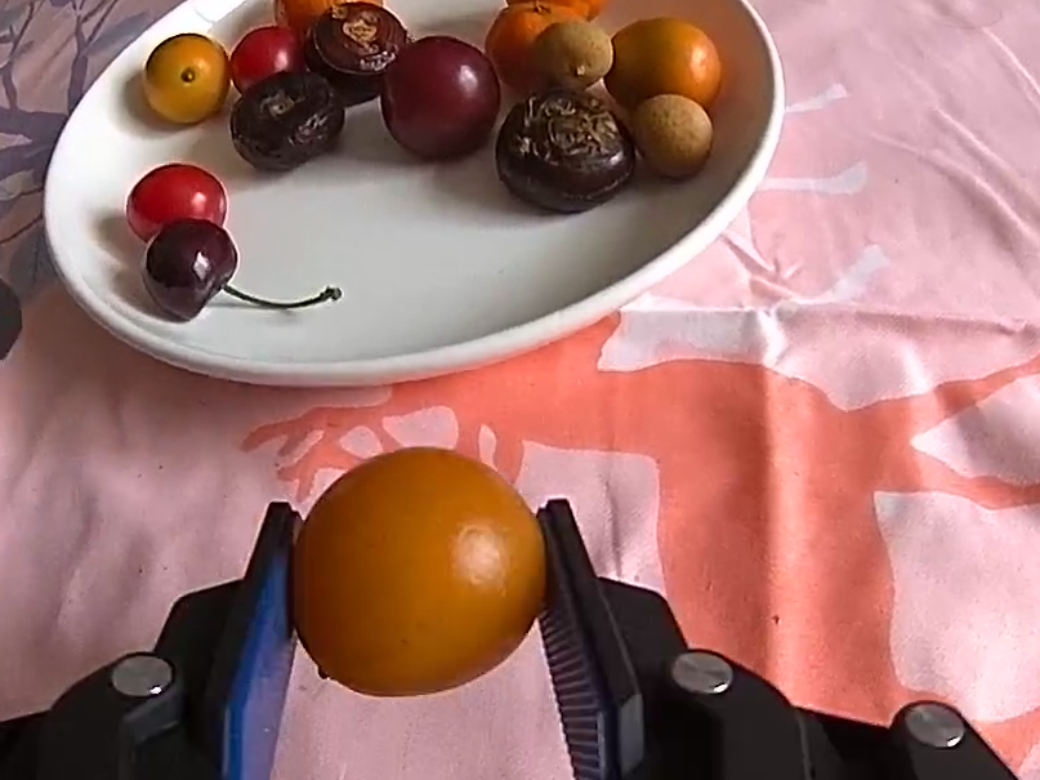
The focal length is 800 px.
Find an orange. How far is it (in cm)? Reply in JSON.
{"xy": [418, 556], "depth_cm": 10.0}
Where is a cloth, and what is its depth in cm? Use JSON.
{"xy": [1004, 422], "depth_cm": 16.5}
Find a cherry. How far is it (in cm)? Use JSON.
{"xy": [166, 195], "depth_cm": 23.9}
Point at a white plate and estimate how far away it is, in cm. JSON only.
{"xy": [452, 277], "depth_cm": 22.8}
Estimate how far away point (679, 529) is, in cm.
17.3
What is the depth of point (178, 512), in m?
0.202
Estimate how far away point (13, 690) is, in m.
0.173
